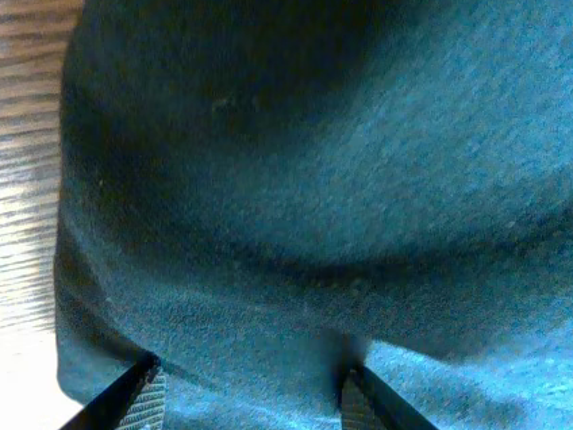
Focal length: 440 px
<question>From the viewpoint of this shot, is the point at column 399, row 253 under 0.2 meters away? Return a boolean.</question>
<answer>True</answer>
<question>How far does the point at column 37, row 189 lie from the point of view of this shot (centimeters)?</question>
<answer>It's 9.9 centimeters away.</answer>
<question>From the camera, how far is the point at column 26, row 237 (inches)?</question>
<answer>Roughly 4.2 inches from the viewpoint.</answer>
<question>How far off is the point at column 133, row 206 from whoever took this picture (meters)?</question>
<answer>About 0.093 meters.</answer>
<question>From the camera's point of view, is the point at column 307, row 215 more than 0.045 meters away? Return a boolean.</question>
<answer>True</answer>
